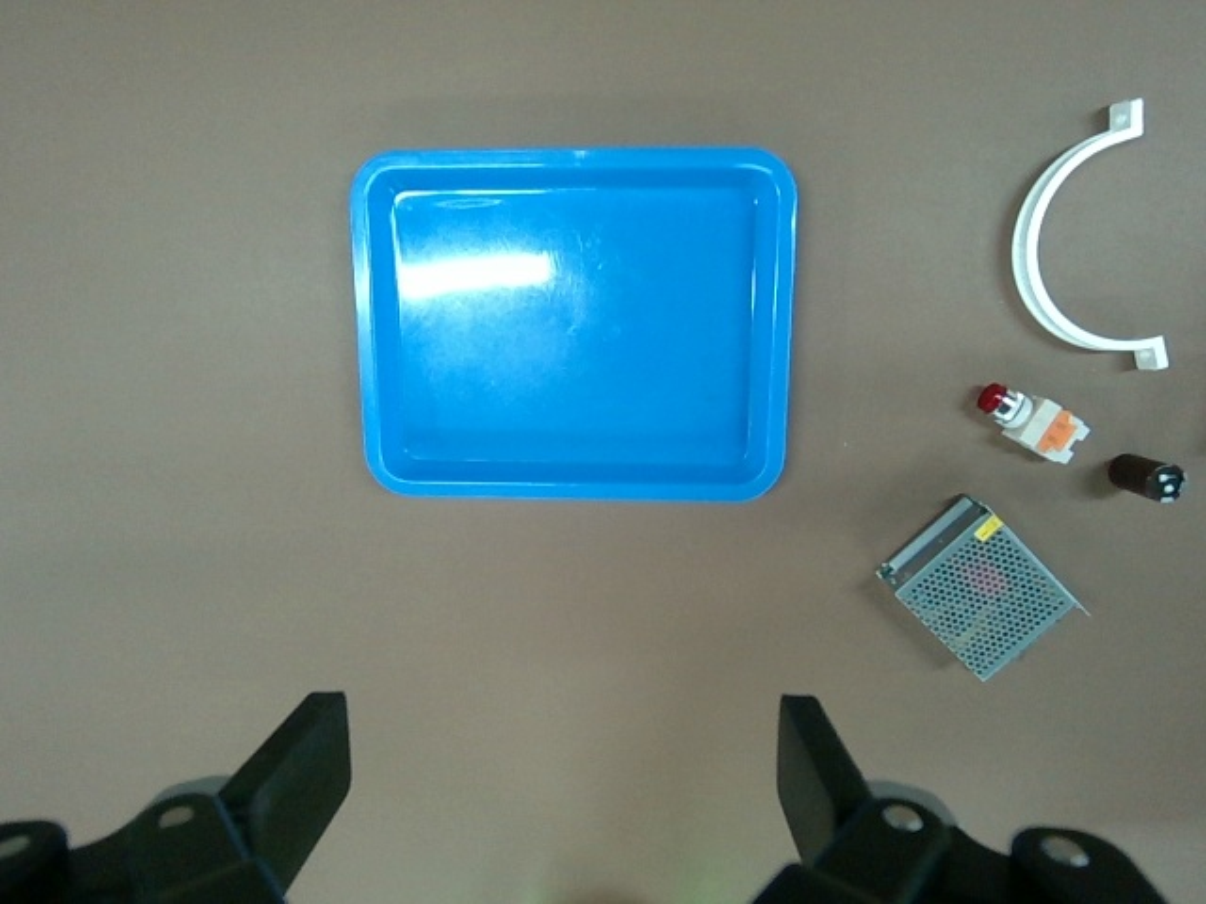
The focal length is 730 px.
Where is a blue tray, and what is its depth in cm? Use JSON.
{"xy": [575, 311], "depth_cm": 58.2}
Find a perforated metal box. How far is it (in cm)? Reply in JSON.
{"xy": [965, 575], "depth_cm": 57.5}
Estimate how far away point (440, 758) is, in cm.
66.6
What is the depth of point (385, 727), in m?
0.662
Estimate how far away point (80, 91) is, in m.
0.564
